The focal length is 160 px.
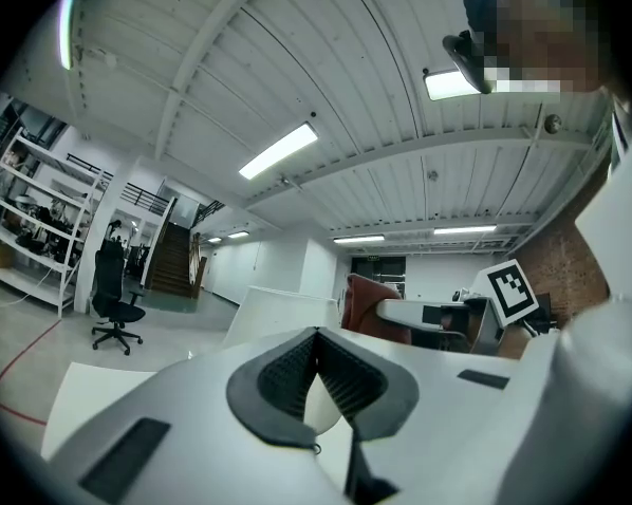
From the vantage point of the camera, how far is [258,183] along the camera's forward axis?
2707 mm

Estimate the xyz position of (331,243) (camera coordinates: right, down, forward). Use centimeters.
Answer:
(42.3, -24.8, 436.4)

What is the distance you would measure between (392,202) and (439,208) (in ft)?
3.06

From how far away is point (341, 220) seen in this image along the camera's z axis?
3.62 m

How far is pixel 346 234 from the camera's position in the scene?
3932 millimetres

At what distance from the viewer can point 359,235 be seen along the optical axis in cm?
342.7

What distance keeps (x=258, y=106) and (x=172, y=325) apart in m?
3.62

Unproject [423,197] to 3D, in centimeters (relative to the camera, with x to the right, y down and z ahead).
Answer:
(183.2, -94.4, 234.8)

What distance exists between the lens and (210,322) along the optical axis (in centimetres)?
282.8

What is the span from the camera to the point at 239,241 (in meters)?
5.18

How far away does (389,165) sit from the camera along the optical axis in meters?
1.92

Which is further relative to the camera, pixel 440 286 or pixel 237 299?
pixel 237 299

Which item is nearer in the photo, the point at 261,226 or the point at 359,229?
the point at 359,229

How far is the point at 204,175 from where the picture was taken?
253.7cm

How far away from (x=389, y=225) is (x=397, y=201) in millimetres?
847

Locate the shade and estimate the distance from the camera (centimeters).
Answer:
[270, 313], 17.8 centimeters

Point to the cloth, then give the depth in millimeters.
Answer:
(367, 304), 192 millimeters

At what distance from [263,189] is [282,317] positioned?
123.91 inches

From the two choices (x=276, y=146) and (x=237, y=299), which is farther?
(x=237, y=299)
